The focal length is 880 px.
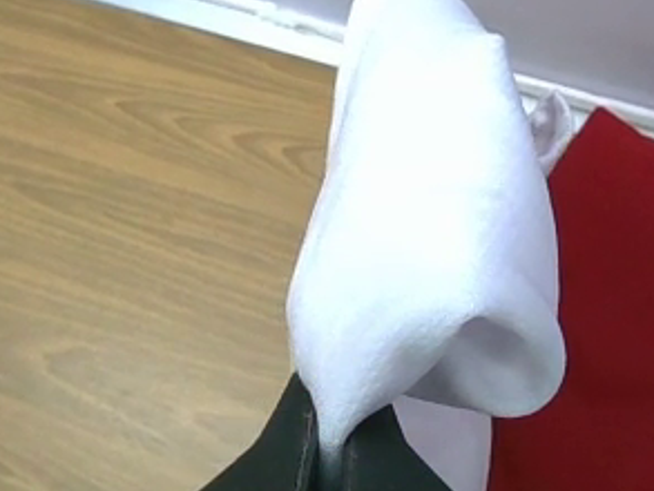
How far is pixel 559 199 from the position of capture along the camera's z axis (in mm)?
389

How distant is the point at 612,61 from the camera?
0.486 metres

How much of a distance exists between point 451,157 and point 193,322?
16.62 inches

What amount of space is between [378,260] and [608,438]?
0.254m

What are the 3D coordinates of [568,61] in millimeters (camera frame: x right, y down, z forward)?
(140, -107, 505)

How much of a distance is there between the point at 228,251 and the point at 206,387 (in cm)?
8.5

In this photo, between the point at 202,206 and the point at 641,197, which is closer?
the point at 641,197

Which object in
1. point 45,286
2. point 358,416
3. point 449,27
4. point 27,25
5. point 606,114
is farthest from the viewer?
point 27,25

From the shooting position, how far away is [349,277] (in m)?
0.119

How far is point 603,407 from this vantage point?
34.4 cm

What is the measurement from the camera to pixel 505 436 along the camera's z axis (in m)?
0.358

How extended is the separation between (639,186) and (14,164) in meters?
0.416

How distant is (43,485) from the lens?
1.704ft

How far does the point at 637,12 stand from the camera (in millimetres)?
436

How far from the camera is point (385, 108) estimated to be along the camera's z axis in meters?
0.139

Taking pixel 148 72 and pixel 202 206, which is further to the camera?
pixel 148 72

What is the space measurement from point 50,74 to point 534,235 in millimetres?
562

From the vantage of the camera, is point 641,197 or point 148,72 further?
point 148,72

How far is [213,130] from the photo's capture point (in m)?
0.575

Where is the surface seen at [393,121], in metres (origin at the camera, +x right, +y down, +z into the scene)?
(0.010, -0.019, 0.135)

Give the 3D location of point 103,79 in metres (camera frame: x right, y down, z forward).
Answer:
(-0.152, -0.113, 0.612)

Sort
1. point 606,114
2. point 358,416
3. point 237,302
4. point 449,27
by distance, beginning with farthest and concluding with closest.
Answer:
point 237,302 > point 606,114 > point 449,27 > point 358,416

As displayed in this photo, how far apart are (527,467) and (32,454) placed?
1.038 feet
